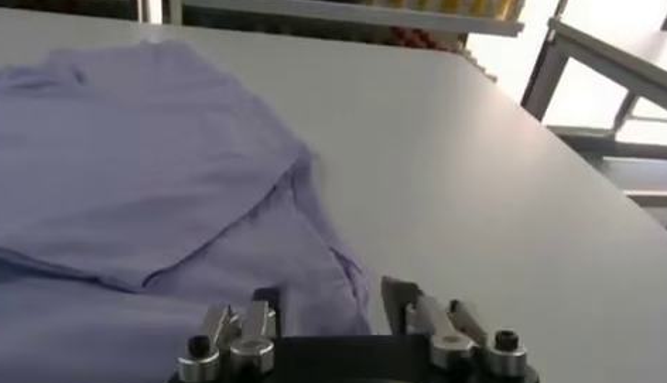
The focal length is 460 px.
depth reading for point 430,125: 48.7 cm
depth reading for point 618,154: 219.3 cm
distance from camera to point 339,215: 33.1 cm
